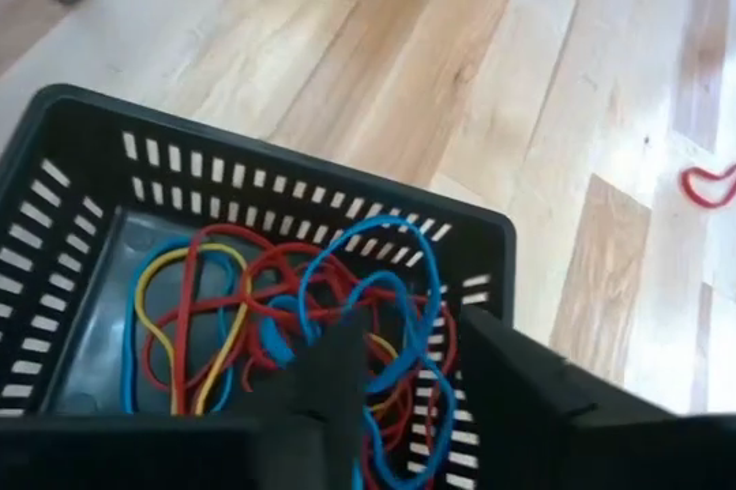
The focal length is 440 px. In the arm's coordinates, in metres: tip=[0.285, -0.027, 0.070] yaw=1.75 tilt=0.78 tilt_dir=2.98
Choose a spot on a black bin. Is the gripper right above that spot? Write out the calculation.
Black bin: pixel (116, 217)
Spot straight below the gripper: (340, 363)
Error right in the picture ~ -0.091 m
Error up in the picture ~ 0.049 m
Picture right, in the arm's axes = (cos(yaw), sin(yaw)) = (cos(1.75), sin(1.75)) = (-0.178, 0.984)
Picture up, in the arm's axes = (-sin(yaw), cos(yaw)) = (-0.984, -0.178)
Move = error right * picture right + error up * picture up = -0.091 * (-0.178, 0.984) + 0.049 * (-0.984, -0.178) = (-0.032, -0.098) m
Target = tip + move = (0.285, -0.027) + (-0.032, -0.098) = (0.253, -0.125) m
Distance to move = sqrt((-0.032)**2 + (-0.098)**2) = 0.103 m
Lined up (within 0.02 m)? 0.103 >= 0.02, so no
